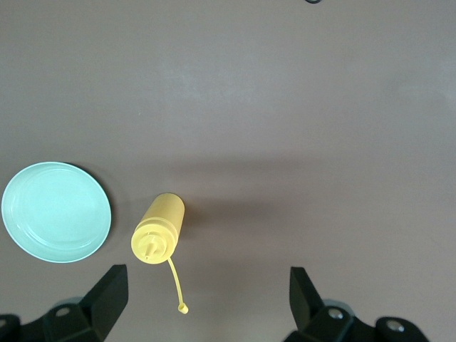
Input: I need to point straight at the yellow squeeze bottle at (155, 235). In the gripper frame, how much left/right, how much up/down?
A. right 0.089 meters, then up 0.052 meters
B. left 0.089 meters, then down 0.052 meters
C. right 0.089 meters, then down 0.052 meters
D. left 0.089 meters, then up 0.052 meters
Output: B.
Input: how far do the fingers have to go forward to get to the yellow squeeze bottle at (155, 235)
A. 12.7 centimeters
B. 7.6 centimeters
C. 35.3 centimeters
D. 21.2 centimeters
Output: D.
